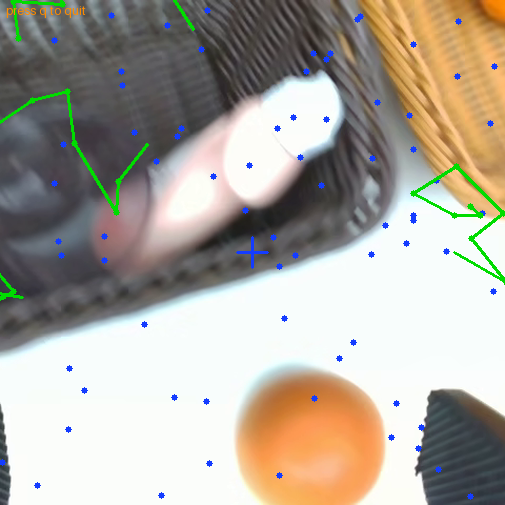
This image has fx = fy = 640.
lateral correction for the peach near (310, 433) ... Right
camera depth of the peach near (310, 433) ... 10 inches
